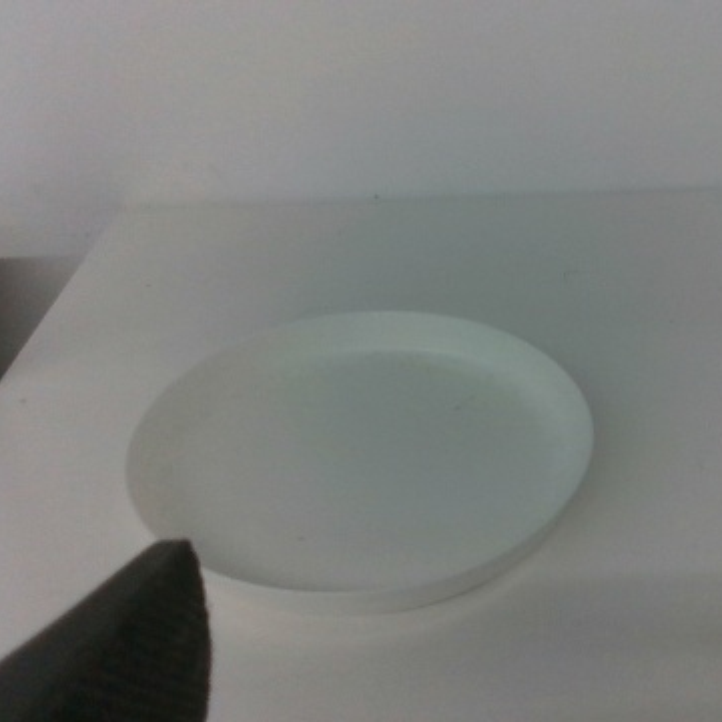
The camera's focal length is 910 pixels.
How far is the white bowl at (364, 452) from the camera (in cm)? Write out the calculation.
Real span ≈ 18.1 cm
Edge pixels: (145, 416), (578, 487)
Span in pixels = √((578 − 145)² + (487 − 416)²) = 439 px
Distance = focal length × real span / span in pixels = 910 × 18.1 / 439 = 37.5 cm
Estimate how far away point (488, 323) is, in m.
0.475
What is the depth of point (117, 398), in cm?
42.3
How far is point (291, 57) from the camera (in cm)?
56.5
